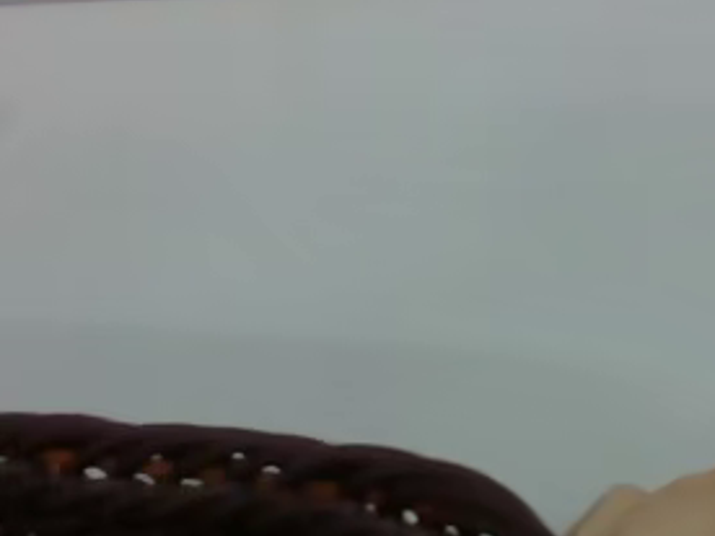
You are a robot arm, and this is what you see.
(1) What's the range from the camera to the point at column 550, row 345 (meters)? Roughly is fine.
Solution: about 0.37 meters
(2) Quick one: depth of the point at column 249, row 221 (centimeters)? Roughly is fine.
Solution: about 45 centimeters
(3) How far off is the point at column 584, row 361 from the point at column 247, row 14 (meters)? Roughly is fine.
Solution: about 0.22 meters
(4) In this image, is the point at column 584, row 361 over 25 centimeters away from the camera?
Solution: yes
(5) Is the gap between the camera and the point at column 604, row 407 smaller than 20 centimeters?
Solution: no
